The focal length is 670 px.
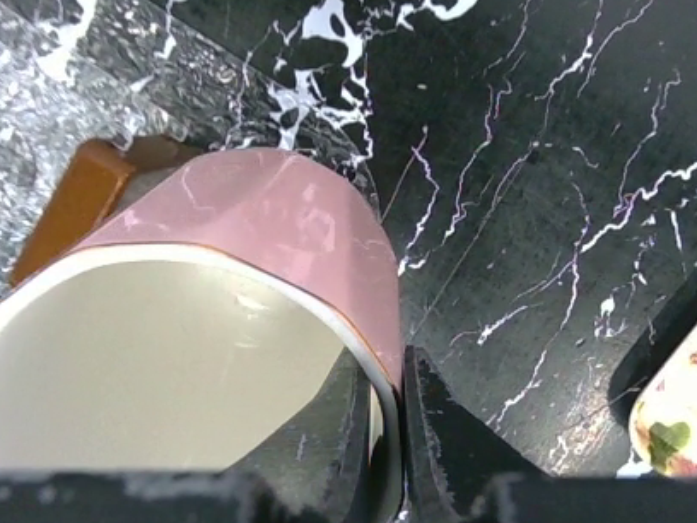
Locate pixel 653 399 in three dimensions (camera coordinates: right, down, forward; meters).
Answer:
(0.141, 0.064, 0.297)

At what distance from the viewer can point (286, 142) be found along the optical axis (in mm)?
293

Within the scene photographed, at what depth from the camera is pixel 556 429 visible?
0.308 meters

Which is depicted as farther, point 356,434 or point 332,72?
point 332,72

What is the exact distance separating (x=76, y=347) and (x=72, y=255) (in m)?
0.042

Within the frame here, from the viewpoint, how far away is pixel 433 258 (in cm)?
29.8

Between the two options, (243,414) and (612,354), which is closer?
(243,414)

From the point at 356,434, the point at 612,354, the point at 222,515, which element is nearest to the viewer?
the point at 222,515

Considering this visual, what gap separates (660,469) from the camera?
11.40 inches

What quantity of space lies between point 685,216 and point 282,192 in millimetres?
210

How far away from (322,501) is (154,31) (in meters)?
0.264

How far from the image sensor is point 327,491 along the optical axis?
7.3 cm

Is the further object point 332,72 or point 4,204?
point 4,204

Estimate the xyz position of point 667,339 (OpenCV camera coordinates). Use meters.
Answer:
(0.146, 0.036, 0.295)

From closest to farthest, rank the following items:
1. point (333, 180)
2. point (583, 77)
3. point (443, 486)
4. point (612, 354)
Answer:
point (443, 486) < point (333, 180) < point (583, 77) < point (612, 354)

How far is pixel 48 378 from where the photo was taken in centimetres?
14.1

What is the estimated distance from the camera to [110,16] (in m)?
0.290

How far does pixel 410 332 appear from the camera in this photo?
0.305m

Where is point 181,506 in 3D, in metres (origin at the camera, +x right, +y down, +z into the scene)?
(-0.008, 0.012, 0.034)

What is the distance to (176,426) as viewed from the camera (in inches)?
6.74

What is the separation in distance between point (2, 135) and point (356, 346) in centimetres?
25.3

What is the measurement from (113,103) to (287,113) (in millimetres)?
75

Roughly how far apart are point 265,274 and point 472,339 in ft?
0.684
